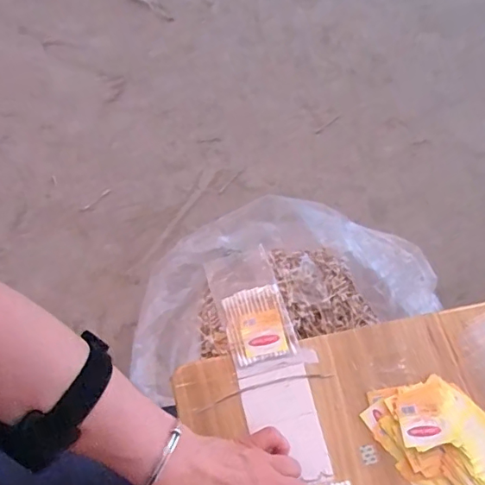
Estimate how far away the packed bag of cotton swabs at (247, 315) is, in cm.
49.5
